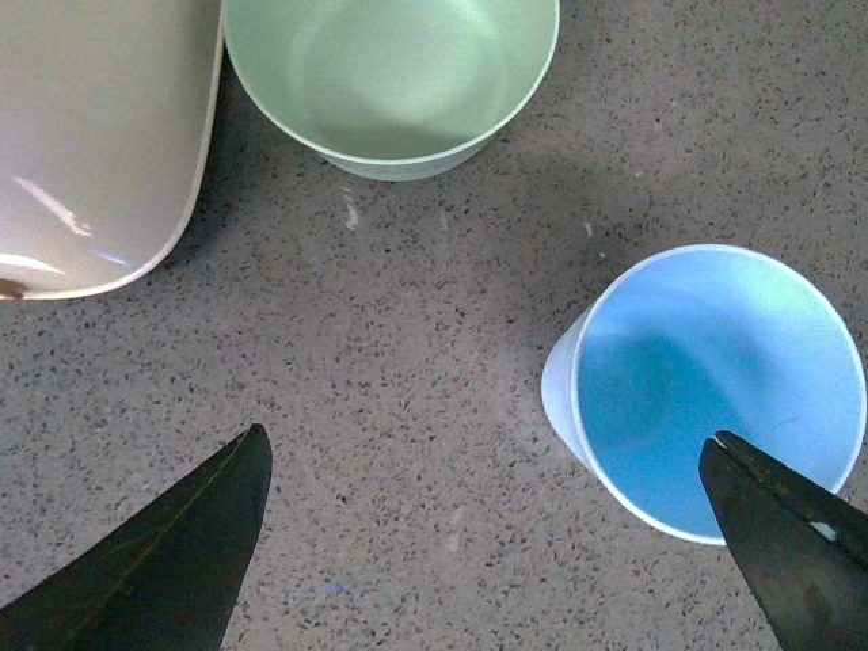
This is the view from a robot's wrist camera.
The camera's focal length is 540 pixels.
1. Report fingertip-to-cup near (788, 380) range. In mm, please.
108 mm
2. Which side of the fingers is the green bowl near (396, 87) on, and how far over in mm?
left by 24 mm
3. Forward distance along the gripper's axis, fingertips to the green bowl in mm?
169 mm
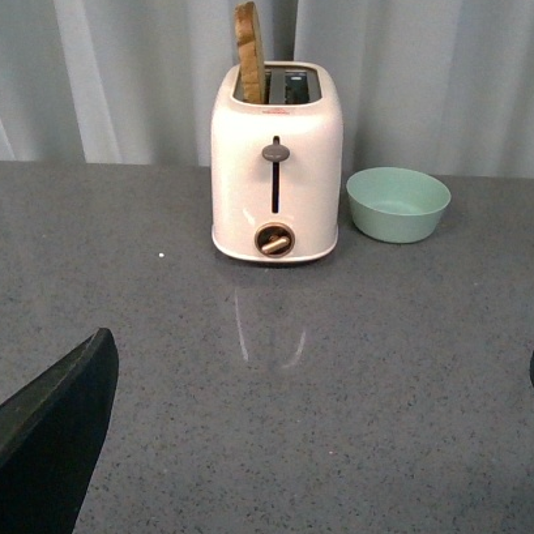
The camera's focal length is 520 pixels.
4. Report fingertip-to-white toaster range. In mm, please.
358 mm
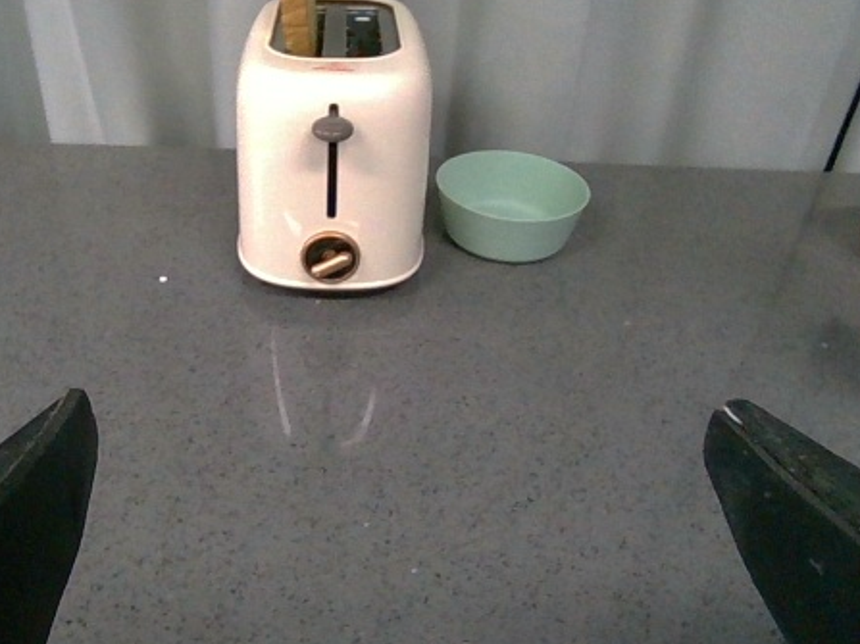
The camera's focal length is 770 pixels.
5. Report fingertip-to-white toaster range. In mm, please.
360 mm
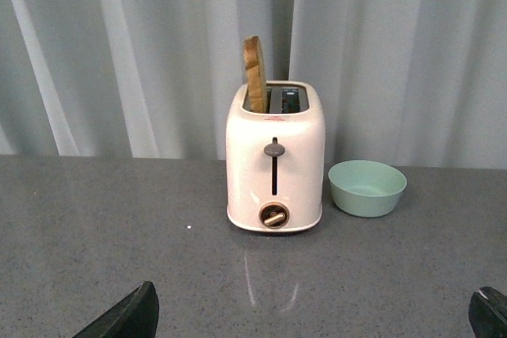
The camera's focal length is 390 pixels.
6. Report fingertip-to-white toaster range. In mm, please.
355 mm
